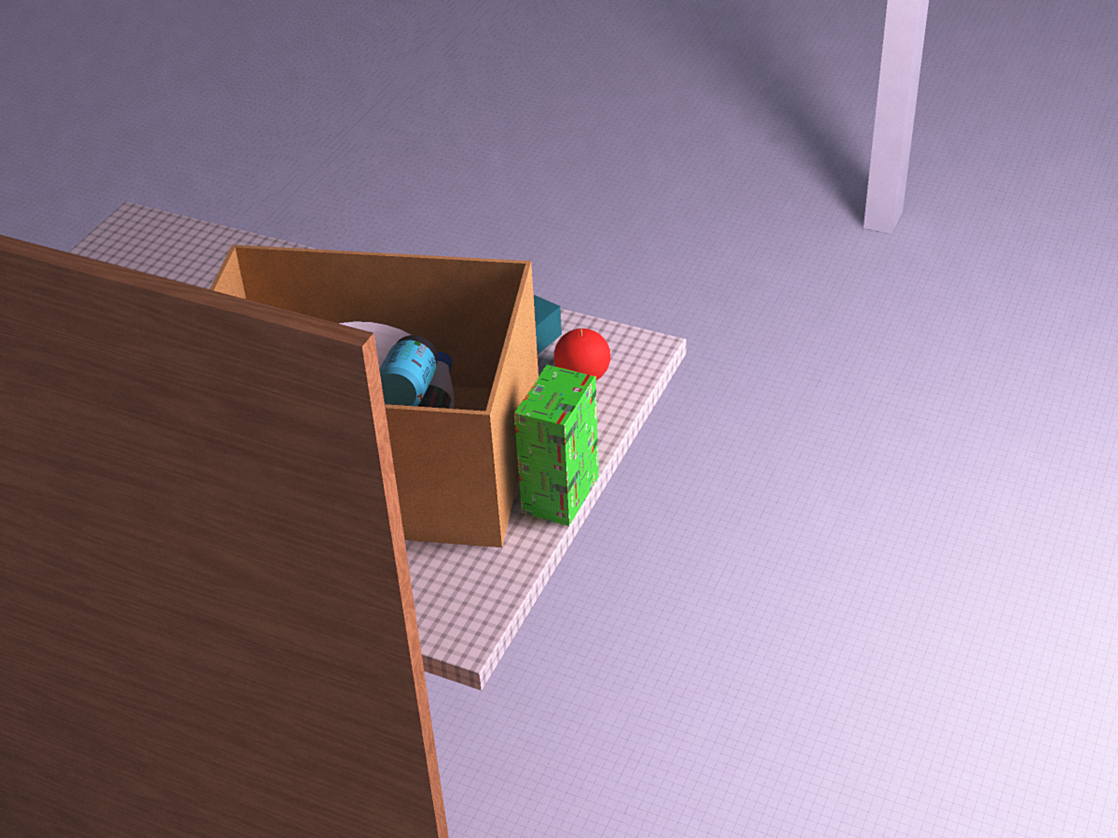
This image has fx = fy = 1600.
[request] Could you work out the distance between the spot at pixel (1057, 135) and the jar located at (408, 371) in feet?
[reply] 8.1 feet.
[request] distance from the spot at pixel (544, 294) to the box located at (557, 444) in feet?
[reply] 5.2 feet.
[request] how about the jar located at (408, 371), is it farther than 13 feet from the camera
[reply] No.
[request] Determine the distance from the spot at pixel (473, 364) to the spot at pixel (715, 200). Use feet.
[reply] 5.5 feet.
